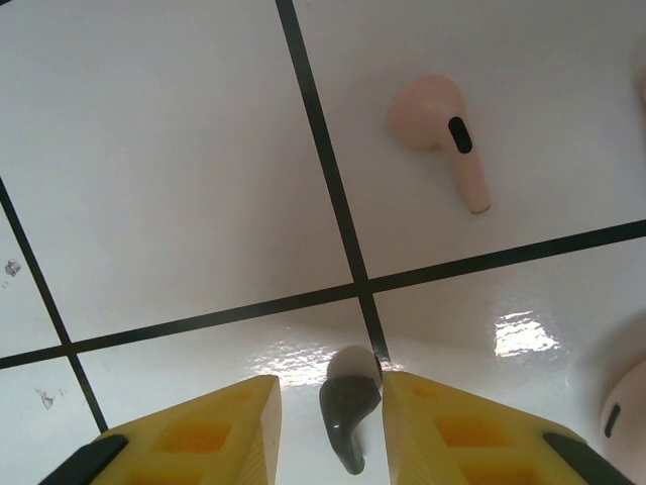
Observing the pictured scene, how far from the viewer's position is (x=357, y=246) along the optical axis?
0.341ft

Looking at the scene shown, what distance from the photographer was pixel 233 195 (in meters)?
0.107

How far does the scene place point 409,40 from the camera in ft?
0.296

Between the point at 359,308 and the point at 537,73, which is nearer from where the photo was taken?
the point at 537,73

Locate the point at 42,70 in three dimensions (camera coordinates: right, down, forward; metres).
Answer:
(-0.077, -0.048, 0.108)

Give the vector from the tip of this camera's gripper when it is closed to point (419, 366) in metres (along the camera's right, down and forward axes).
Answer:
(0.024, -0.002, 0.015)

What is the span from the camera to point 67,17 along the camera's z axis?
104mm

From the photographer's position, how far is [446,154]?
88mm

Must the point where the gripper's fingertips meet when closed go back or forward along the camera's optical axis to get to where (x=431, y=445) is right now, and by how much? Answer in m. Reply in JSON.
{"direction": "back", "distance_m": 0.033}

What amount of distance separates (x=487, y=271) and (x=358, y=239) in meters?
0.033

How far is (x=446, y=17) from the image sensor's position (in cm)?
8.8

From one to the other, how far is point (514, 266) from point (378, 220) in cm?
3.5

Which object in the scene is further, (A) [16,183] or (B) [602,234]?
(A) [16,183]

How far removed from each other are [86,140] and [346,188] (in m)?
0.075

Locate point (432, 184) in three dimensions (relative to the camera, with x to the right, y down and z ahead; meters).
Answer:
(0.027, -0.015, 0.097)

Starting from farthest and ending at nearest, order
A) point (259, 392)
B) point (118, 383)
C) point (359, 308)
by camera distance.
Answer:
1. point (118, 383)
2. point (359, 308)
3. point (259, 392)

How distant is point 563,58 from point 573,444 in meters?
0.076

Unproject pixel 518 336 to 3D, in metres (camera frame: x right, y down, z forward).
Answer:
(0.050, 0.023, 0.101)

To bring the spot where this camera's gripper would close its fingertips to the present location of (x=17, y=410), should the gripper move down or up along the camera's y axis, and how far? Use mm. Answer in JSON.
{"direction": "down", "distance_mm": 24}

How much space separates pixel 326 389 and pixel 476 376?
0.041 m

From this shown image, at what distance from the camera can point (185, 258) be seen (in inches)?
4.48

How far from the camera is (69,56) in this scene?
0.106 meters

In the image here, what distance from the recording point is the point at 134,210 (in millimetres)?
113

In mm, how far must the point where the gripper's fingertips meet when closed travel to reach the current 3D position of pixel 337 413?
21

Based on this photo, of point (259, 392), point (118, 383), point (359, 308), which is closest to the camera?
point (259, 392)

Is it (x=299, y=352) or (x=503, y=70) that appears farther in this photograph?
(x=299, y=352)

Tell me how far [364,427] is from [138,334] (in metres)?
0.074
